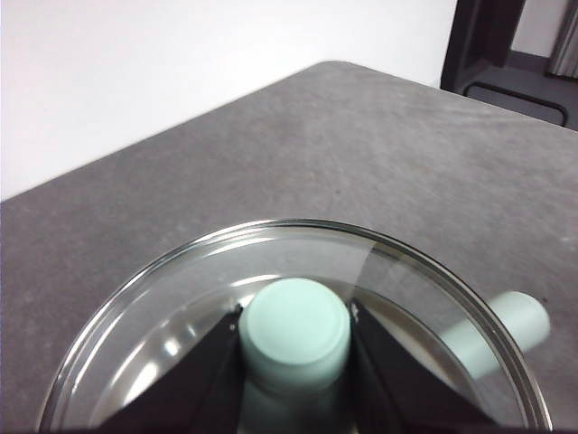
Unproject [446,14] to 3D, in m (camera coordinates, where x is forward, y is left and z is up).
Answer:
(1.183, -0.432, 0.581)

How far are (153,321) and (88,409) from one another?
3.6 cm

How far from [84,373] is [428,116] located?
25.21 inches

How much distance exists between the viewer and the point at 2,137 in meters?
0.463

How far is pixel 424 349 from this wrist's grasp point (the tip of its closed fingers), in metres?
0.061

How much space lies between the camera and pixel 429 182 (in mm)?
532

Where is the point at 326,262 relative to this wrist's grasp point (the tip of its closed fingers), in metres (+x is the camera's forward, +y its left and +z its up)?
(0.053, -0.012, 0.010)

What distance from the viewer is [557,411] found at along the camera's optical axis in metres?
0.309

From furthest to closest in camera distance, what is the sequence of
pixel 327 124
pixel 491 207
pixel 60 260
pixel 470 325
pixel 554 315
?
pixel 327 124, pixel 491 207, pixel 60 260, pixel 554 315, pixel 470 325

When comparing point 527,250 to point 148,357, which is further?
point 527,250

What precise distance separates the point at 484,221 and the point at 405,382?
1.428 feet

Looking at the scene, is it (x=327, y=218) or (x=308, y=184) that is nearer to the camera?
(x=327, y=218)

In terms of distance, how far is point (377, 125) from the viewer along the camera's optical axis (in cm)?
64.6

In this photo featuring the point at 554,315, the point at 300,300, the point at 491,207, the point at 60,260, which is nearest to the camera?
the point at 300,300

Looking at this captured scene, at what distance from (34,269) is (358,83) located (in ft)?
1.968

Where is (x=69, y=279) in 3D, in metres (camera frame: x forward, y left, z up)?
(0.398, 0.219, -0.060)

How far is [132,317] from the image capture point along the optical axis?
0.161 meters

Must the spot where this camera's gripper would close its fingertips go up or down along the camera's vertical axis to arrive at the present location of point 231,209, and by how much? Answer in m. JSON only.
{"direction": "up", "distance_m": 0.039}

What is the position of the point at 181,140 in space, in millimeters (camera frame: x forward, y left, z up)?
(600, 166, 112)

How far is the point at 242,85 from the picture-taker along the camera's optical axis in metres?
0.706

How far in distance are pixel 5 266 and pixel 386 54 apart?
923mm

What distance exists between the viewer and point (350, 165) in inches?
22.04

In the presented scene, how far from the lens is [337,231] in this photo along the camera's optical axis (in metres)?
0.181

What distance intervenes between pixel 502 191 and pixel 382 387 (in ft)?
1.637

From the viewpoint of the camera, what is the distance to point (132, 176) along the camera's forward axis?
0.530 meters

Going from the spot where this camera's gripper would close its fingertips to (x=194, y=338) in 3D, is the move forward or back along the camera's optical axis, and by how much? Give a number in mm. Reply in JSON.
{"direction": "forward", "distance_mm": 41}
